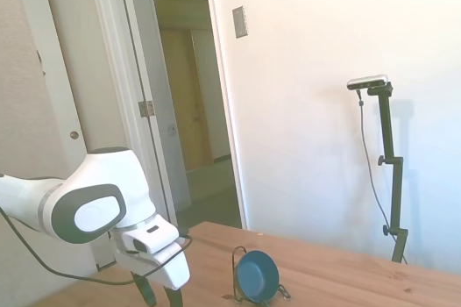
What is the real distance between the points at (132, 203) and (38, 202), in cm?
13.9
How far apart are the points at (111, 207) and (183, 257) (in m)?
0.15
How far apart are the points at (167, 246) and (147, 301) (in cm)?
19.3
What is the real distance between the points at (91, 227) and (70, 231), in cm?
2.8
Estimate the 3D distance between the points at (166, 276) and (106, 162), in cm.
21.8
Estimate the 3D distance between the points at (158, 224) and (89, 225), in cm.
12.5
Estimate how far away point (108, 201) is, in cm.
53.4
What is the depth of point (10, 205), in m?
0.54
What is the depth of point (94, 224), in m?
0.52
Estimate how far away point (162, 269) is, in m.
0.60
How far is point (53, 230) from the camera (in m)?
0.51
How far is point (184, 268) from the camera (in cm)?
60.7
